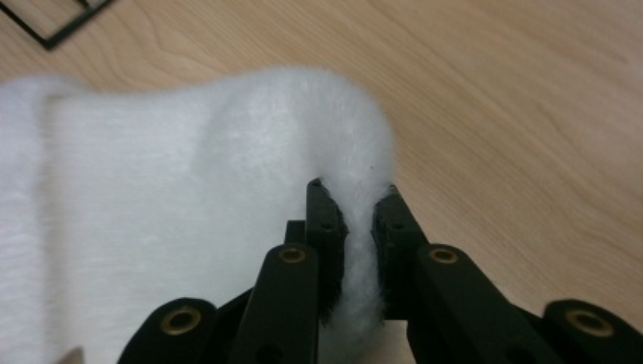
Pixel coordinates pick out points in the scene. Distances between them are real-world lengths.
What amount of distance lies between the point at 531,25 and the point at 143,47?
0.747ft

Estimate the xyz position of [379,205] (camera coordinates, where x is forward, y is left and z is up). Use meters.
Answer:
(0.094, -0.017, -0.006)

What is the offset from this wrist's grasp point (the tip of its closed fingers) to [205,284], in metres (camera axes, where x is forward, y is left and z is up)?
(0.027, 0.058, -0.035)

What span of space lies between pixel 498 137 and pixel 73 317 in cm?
22.2

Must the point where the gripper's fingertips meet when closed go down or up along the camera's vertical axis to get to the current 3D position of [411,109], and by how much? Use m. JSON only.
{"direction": "up", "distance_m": 0.048}

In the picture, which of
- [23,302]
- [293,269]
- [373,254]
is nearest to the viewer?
[293,269]

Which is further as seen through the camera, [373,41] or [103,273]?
[373,41]

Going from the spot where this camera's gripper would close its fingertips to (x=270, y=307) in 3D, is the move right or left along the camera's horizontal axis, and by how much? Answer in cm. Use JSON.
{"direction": "left", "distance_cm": 1.7}

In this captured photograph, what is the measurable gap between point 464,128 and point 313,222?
4.93 inches

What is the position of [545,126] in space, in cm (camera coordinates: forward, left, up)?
(17.5, -12.0, 3.0)

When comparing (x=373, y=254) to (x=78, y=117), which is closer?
(x=373, y=254)

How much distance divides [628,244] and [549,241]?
0.037 metres

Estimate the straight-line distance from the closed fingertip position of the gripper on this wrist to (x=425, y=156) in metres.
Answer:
0.076

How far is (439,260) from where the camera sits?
71 millimetres

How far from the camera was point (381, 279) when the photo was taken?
8.4 centimetres

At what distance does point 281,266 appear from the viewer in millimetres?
68

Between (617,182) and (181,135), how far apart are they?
0.733ft

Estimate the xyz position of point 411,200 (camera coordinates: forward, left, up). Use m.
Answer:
(0.163, -0.045, -0.009)

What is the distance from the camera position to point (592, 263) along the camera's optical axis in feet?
0.507

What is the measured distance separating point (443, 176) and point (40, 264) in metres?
0.196

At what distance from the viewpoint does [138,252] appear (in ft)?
0.504

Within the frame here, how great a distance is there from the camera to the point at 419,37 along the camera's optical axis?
0.190 meters

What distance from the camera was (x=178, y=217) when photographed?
0.158 meters

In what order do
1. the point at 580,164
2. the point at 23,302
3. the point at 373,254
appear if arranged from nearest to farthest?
1. the point at 373,254
2. the point at 23,302
3. the point at 580,164

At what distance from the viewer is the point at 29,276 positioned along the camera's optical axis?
0.148 m

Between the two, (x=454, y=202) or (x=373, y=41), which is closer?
(x=454, y=202)

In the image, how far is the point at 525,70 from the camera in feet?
0.604
